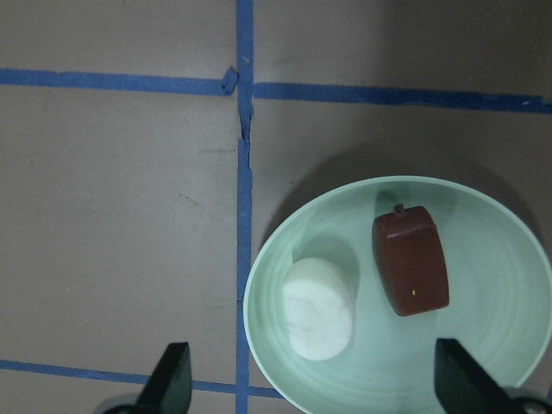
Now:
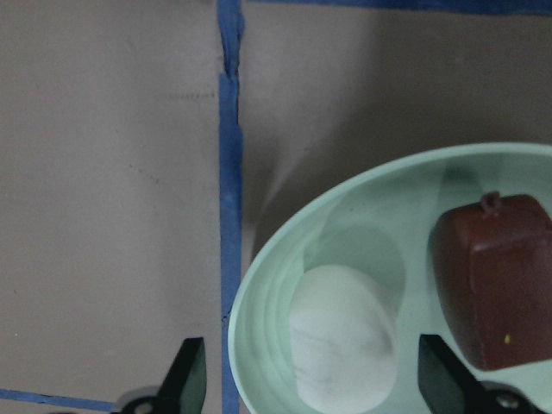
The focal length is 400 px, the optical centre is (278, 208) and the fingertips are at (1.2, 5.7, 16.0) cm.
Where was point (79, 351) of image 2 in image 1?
[131, 332]
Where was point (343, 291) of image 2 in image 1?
[317, 271]
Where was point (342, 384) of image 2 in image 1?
[318, 332]
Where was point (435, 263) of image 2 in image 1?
[373, 252]
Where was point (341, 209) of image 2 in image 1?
[314, 219]
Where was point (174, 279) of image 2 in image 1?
[205, 272]
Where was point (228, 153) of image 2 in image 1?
[243, 185]
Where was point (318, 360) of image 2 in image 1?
[301, 316]
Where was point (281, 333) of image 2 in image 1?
[278, 309]
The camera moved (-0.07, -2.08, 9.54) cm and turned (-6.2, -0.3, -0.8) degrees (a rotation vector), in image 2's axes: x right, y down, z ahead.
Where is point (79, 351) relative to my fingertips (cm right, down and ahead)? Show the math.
Match in image 1: (131, 332)
Lens distortion: small
Without the rotation = (131, 332) rotated by (6.2, 0.3, 0.8) degrees = (136, 284)
Shift in y = 284 - 351 = -67 px
Pixels from centre = 284 - 208 = 76 px
Depth = (focal length * move down - pixels from centre * move ahead) / shift = (400 * (-2.08) - 76 * 9.54) / (-67) = (-832 - 725.04) / (-67) = -1557.04 / (-67) = 23.2 cm
Right of the camera = (x - centre x) * depth / focal length = (79 - 278) * 23.2 / 400 = -11.5 cm
Down from the camera = (y - centre y) * depth / focal length = (351 - 208) * 23.2 / 400 = 8.3 cm
Offset = (right, down, depth) - fingertips = (-11.5, 8.3, 23.2) - (1.2, 5.7, 16.0) = (-12.7, 2.6, 7.2) cm
Between the fingers? no
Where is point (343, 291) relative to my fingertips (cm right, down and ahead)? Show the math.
Match in image 1: (317, 271)
Lens distortion: small
Without the rotation = (317, 271) rotated by (6.2, 0.3, 0.8) degrees = (318, 228)
Shift in y = 228 - 291 = -63 px
Pixels from centre = 228 - 208 = 20 px
Depth = (focal length * move down - pixels from centre * move ahead) / shift = (400 * (-2.08) - 20 * 9.54) / (-63) = (-832 - 190.8) / (-63) = -1022.8 / (-63) = 16.2 cm
Right of the camera = (x - centre x) * depth / focal length = (343 - 278) * 16.2 / 400 = 2.6 cm
Down from the camera = (y - centre y) * depth / focal length = (291 - 208) * 16.2 / 400 = 3.4 cm
Offset = (right, down, depth) - fingertips = (2.6, 3.4, 16.2) - (1.2, 5.7, 16.0) = (1.4, -2.3, 0.2) cm
Between the fingers? no
